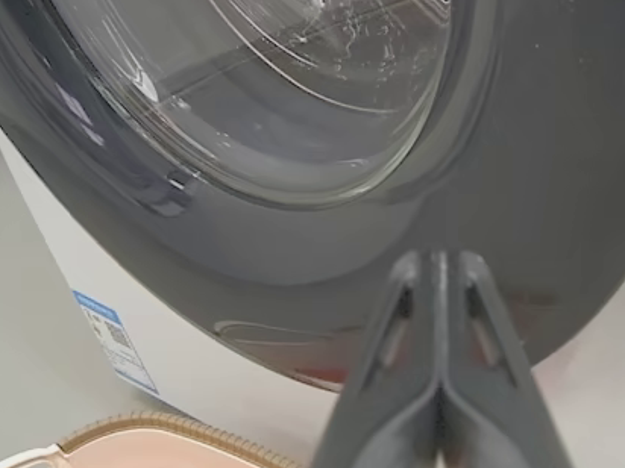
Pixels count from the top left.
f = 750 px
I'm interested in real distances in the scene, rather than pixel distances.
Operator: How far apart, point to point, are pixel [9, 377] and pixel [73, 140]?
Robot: 0.439m.
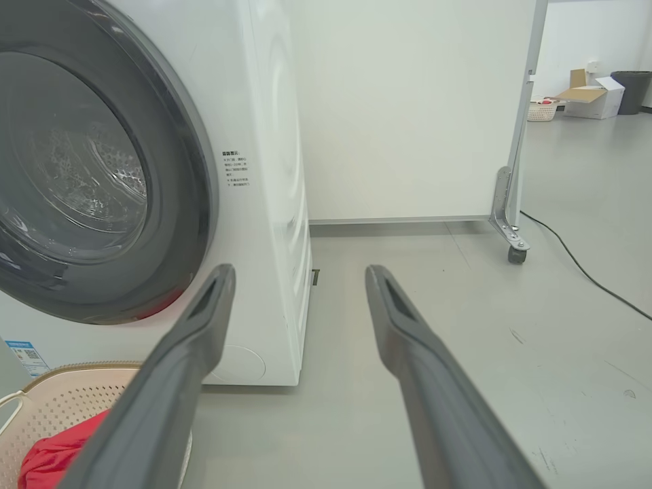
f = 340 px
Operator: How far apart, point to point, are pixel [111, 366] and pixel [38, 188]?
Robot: 0.308m.
